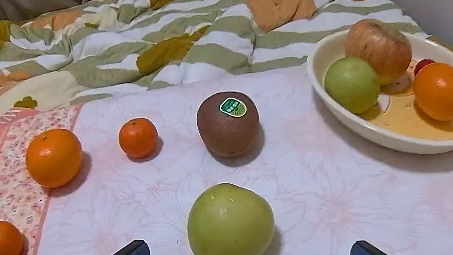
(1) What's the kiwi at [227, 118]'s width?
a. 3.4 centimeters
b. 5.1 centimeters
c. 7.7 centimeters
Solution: b.
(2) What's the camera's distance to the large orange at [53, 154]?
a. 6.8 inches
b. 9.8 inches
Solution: b.
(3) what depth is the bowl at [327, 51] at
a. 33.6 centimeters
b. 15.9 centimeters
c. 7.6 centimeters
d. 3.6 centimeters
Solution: a.
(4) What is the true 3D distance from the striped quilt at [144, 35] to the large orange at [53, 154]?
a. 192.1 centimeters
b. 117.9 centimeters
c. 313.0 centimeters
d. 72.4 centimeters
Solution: d.
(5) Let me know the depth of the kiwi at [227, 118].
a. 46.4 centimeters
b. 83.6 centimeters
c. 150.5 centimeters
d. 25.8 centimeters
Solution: d.
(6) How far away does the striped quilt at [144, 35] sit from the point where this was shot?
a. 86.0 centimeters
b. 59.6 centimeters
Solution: a.
